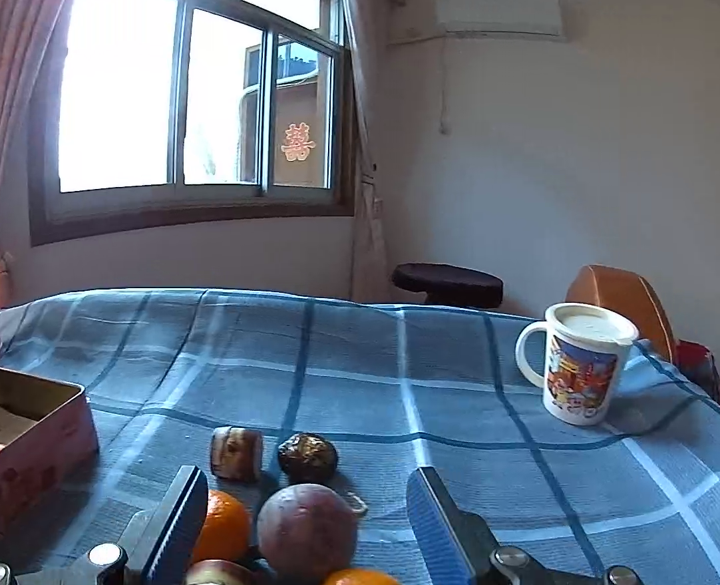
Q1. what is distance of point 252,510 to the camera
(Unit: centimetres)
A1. 21.2 centimetres

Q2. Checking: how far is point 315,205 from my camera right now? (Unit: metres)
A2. 2.182 metres

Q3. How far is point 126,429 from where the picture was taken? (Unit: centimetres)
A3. 27.0 centimetres

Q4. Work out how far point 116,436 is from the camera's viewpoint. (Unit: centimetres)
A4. 26.2 centimetres

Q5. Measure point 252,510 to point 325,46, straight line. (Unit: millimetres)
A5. 2454 millimetres

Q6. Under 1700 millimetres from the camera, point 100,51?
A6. yes

